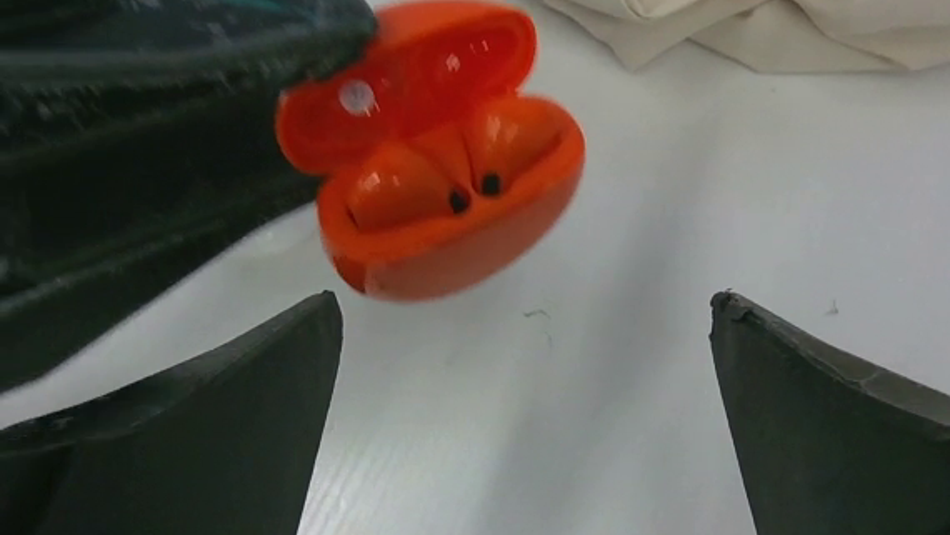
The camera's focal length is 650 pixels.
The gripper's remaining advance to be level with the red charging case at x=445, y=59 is 0.006 metres.
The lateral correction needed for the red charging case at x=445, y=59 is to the left.
